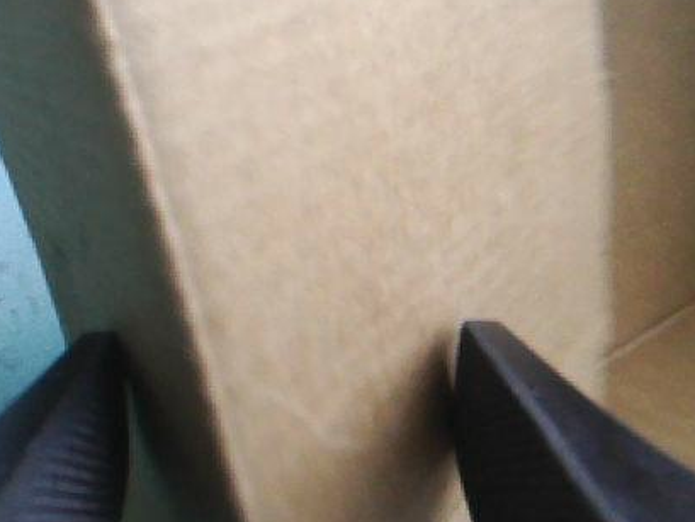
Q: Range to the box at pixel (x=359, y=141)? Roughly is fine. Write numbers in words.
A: Ten centimetres
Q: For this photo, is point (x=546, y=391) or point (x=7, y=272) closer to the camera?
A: Point (x=546, y=391)
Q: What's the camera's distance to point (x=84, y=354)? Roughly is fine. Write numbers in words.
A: Eleven centimetres
